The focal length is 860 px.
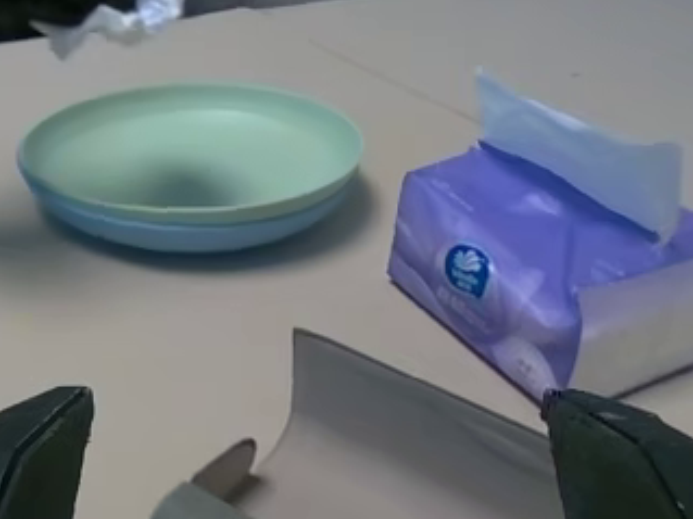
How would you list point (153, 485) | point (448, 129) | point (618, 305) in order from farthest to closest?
point (448, 129) > point (618, 305) > point (153, 485)

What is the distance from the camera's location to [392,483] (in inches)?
11.58

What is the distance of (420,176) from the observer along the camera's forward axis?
1.295 feet

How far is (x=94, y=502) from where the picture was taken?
0.273m

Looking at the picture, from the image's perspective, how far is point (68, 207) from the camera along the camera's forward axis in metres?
0.404

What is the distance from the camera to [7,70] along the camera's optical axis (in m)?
0.620

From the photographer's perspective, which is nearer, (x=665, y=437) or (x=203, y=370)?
(x=665, y=437)

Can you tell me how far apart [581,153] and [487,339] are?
3.24 inches

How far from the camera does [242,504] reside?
0.280m

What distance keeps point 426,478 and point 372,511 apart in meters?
0.021

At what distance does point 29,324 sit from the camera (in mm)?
353

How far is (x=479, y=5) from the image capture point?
93.0 cm

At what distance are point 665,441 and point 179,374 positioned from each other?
0.849 ft

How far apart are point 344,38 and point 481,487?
1.866 ft

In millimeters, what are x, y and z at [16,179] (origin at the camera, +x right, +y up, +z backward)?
(-185, 46, -468)

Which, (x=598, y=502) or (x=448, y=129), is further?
(x=448, y=129)

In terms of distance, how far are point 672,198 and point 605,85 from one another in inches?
16.63

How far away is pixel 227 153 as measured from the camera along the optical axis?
51.5cm

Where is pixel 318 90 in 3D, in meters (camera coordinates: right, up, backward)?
(-0.022, 0.126, -0.654)

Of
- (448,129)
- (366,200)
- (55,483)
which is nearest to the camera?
(55,483)

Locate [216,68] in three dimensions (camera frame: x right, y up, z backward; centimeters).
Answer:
(-10.1, 14.8, -67.0)

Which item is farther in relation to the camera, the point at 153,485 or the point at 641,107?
the point at 641,107

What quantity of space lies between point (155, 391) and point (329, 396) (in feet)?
0.249
